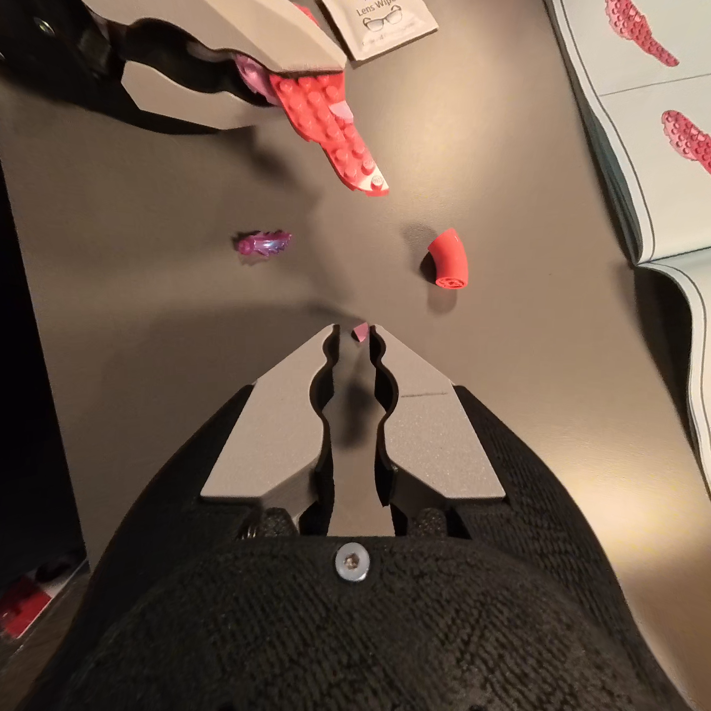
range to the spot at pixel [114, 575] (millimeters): 52
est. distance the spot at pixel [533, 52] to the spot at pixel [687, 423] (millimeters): 226
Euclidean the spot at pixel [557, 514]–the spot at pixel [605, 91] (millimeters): 236
